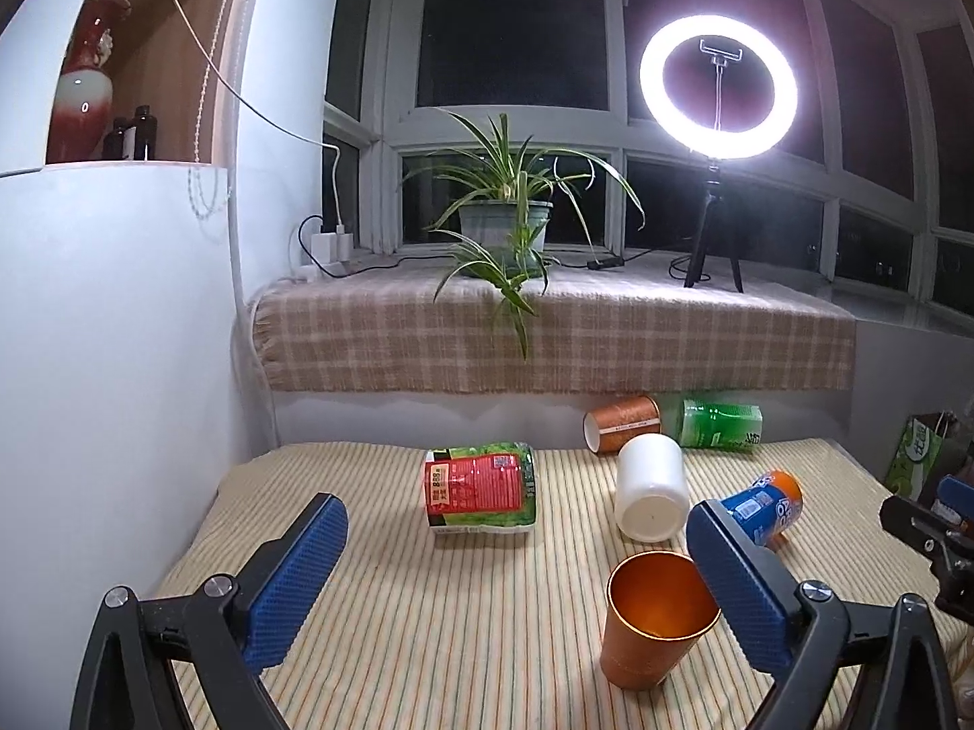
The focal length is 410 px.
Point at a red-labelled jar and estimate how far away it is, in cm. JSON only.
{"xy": [481, 492], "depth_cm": 33.5}
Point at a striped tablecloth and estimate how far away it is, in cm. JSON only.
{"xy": [445, 643], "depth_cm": 25.6}
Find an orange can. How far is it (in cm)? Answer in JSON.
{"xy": [622, 421], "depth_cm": 48.9}
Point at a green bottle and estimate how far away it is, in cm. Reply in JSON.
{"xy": [721, 425], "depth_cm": 49.2}
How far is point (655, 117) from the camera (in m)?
0.535
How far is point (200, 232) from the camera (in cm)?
37.9
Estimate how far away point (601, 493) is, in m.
0.434
